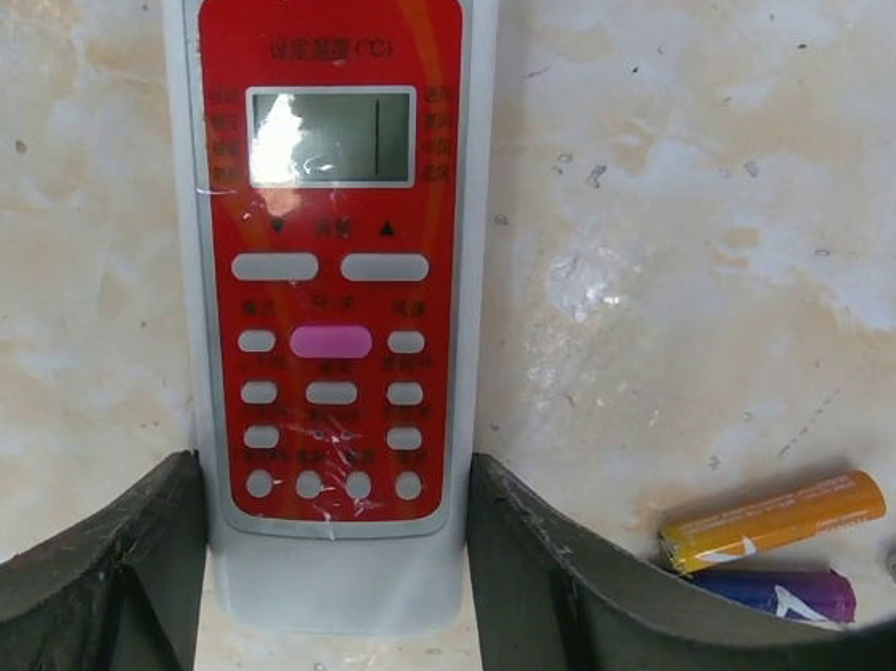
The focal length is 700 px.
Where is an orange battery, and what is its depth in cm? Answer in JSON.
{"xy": [838, 503], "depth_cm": 14.1}
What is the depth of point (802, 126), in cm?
12.5
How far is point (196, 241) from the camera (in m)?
0.118
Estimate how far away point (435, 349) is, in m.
0.122
